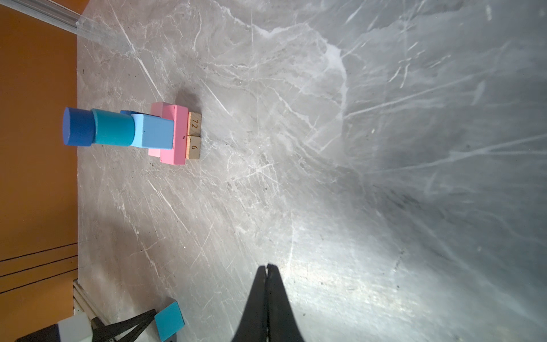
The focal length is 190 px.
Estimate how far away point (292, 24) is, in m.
0.158
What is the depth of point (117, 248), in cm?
37.5
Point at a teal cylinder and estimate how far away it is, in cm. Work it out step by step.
Position in the image: (114, 125)
Opposite edges: (110, 144), (114, 112)
Apparent size = √((114 - 110)² + (144 - 112)²) = 32 px
Real size ≈ 2.8 cm
Depth = focal length · real size / apparent size = 190 · 2.8 / 32 = 16.6 cm
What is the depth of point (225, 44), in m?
0.203
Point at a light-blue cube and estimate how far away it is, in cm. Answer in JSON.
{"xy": [154, 128], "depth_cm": 19.0}
